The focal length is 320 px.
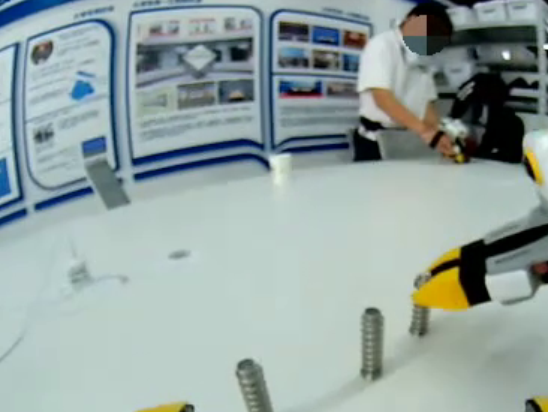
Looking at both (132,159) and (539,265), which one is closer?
(539,265)

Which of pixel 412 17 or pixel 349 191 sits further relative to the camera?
pixel 412 17

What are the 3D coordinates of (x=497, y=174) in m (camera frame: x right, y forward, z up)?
(0.858, 1.020, 0.157)

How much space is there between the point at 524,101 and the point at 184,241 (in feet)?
7.74

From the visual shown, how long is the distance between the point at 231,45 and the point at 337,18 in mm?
955

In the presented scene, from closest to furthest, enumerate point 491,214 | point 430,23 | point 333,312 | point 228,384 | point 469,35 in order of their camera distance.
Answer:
point 228,384 < point 333,312 < point 491,214 < point 430,23 < point 469,35

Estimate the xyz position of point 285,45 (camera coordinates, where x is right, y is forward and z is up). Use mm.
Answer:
(18, 2232, 1231)

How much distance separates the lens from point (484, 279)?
0.568ft

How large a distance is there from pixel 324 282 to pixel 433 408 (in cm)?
20.6

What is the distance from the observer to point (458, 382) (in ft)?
0.56

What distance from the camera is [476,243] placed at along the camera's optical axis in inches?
8.54

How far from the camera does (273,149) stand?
2.40 m

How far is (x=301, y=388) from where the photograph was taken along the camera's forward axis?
0.20 meters

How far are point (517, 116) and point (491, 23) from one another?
0.76 m

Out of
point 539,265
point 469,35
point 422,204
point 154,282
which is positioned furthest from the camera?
point 469,35

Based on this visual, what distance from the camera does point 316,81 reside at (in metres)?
2.41

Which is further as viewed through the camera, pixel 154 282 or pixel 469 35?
pixel 469 35

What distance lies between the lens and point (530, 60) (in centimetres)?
243.5

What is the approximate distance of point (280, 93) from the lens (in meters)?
2.32

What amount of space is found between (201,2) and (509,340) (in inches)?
96.28

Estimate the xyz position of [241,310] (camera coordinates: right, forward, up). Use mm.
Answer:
(-36, 316, -106)

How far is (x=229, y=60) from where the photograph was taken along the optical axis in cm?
210.2

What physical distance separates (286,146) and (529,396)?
2377mm
